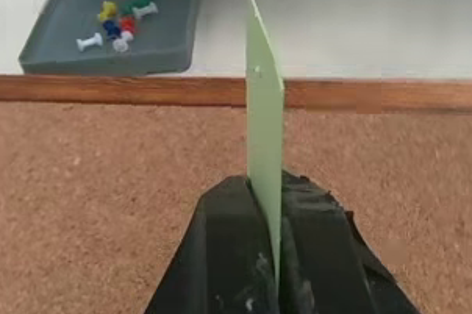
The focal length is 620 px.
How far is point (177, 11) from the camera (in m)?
0.34
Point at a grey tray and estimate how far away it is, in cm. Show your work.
Pixel: (69, 17)
Edge pixels: (32, 31), (196, 18)
Size in pixels = √((196 - 32)² + (31 - 18)²) = 165 px
True size ≈ 9.3 cm
Distance from the camera = focal length × true size / size in pixels = 620 × 9.3 / 165 = 34.9 cm
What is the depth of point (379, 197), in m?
0.21
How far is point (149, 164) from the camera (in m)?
0.24
